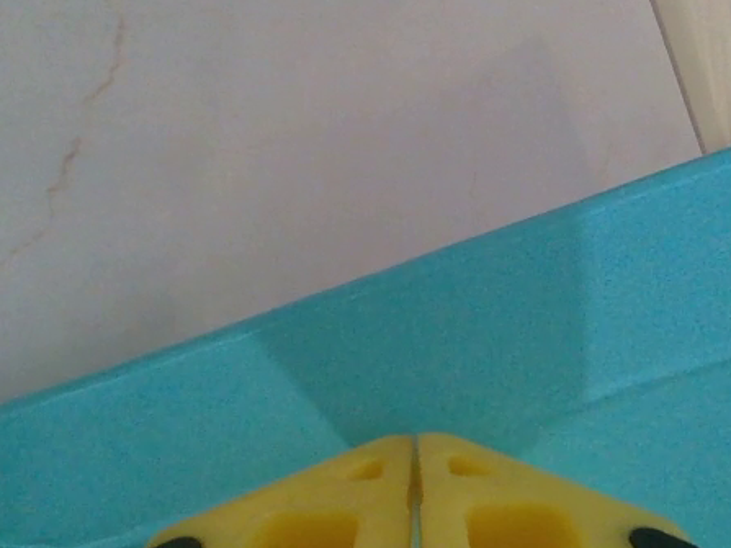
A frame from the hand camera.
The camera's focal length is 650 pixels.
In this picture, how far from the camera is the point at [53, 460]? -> ~122 millimetres
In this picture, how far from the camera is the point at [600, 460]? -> ~124 millimetres
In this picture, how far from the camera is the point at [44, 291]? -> ~166 millimetres
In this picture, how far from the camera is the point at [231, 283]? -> ~202 millimetres
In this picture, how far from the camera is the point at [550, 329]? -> ~114 millimetres
